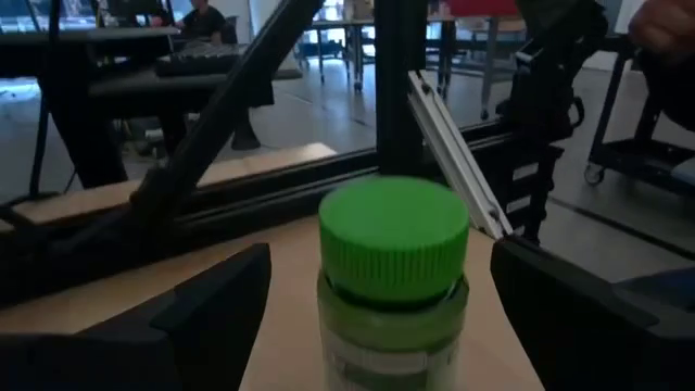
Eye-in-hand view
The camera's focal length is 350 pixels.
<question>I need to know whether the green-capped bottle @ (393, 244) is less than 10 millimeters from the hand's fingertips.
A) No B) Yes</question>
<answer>A</answer>
